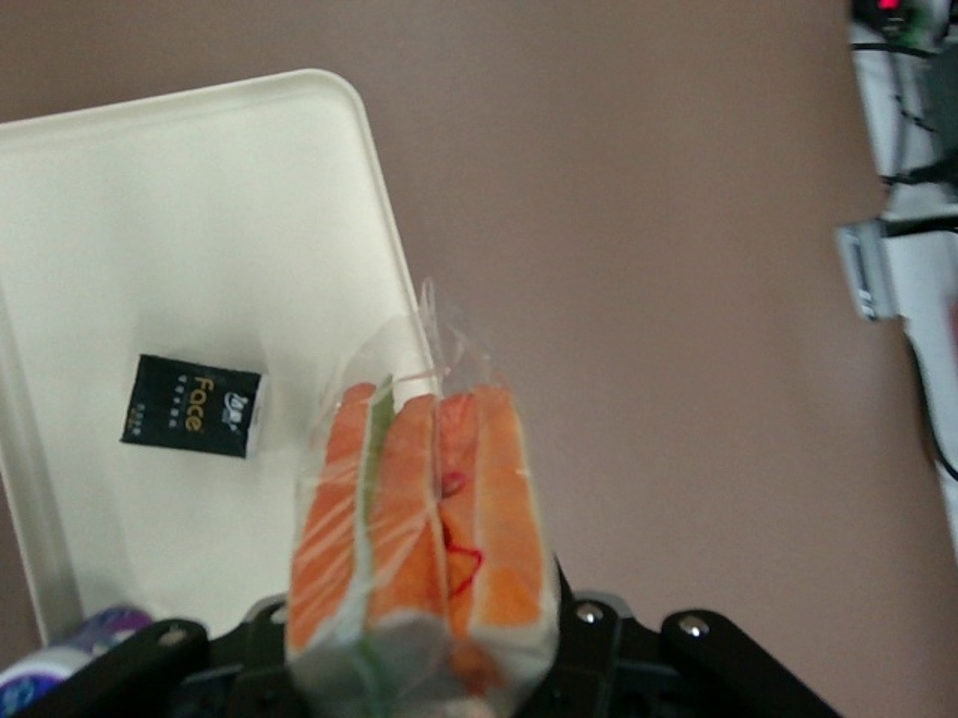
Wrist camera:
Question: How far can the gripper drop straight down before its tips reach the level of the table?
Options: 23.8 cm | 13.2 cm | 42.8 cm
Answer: 23.8 cm

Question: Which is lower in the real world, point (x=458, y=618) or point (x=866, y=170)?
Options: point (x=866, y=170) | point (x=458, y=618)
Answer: point (x=866, y=170)

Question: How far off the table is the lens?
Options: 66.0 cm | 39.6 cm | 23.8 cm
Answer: 39.6 cm

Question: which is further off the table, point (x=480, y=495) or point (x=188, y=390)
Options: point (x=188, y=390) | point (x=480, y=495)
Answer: point (x=480, y=495)

